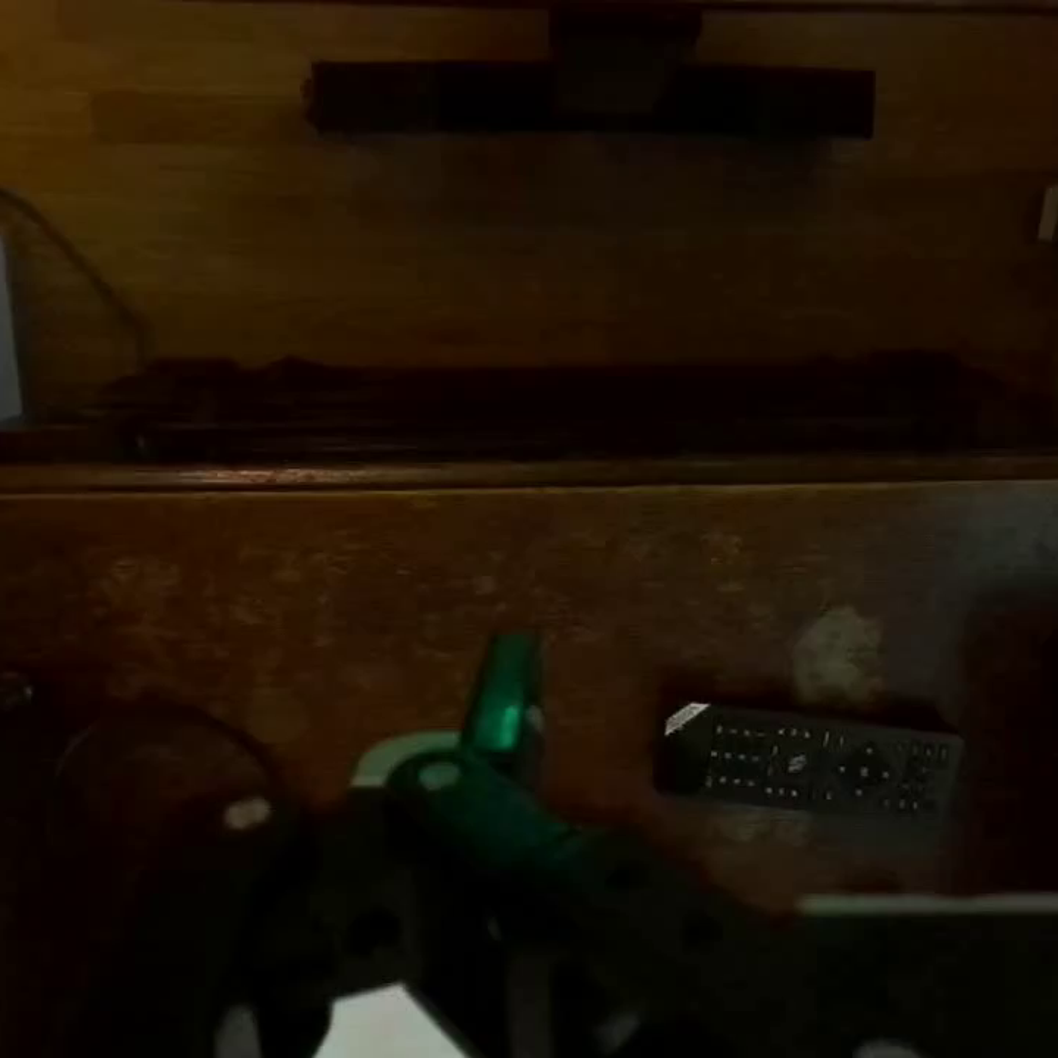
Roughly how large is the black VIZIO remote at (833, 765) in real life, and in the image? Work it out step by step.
Actual size ≈ 15.8 cm
Edges: (660, 745), (953, 780)
Apparent size = √((953 - 660)² + (780 - 745)²) = 295 px
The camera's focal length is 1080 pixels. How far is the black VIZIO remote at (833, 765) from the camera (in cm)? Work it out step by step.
Depth = focal length × actual size / apparent size = 1080 × 15.8 / 295 = 57.8 cm
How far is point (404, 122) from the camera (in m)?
1.137
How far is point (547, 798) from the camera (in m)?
0.593
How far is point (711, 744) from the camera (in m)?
0.565
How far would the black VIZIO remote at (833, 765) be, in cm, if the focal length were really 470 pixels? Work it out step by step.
Depth = focal length × actual size / apparent size = 470 × 15.8 / 295 = 25.2 cm
